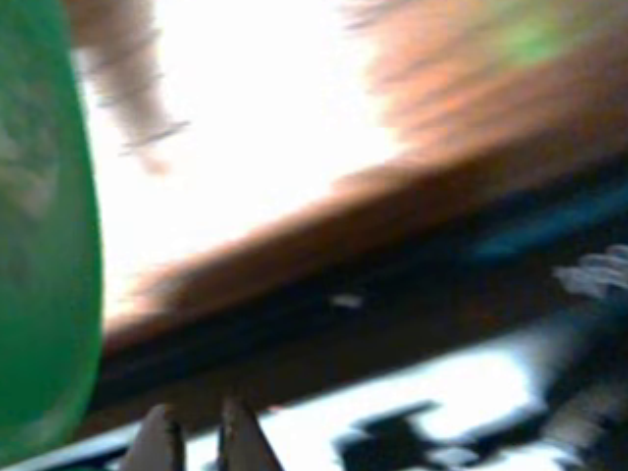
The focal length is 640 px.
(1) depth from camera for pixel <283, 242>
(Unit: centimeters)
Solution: 12.1 centimeters
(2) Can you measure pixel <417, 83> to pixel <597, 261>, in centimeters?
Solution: 4.0 centimeters
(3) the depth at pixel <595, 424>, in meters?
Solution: 0.121 meters
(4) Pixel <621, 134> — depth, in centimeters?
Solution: 12.0 centimeters
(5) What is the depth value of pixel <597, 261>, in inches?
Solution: 4.3 inches
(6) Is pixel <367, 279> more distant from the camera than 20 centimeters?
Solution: no
